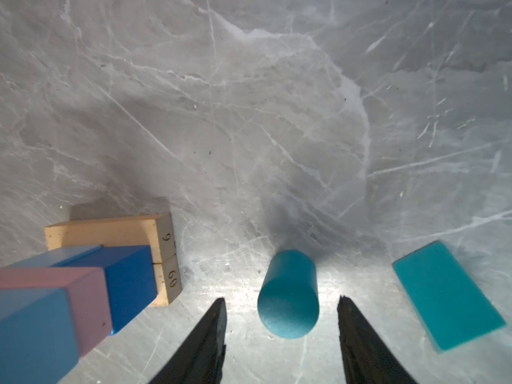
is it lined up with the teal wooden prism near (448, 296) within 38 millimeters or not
no
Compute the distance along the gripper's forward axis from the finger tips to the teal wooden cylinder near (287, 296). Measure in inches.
0.3 inches
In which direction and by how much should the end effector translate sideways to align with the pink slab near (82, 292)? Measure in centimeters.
left 7.9 centimeters
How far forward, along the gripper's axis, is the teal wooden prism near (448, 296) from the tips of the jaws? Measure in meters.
0.010 meters
